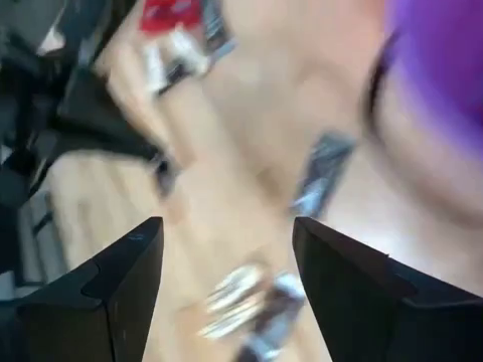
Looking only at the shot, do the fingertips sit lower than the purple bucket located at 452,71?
Yes.
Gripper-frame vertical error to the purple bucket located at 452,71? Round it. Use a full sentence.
The TCP, moving up or down in the gripper's own frame to center on the purple bucket located at 452,71, needs to go 2 in up.
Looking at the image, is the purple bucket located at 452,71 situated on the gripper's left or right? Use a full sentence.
With respect to the fingers, the purple bucket located at 452,71 is located on the right.
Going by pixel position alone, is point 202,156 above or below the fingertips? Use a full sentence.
Point 202,156 appears above the fingertips in the 2D image.
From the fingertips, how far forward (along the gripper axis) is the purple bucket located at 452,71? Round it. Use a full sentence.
The gripper's remaining advance to be level with the purple bucket located at 452,71 is 5 in.
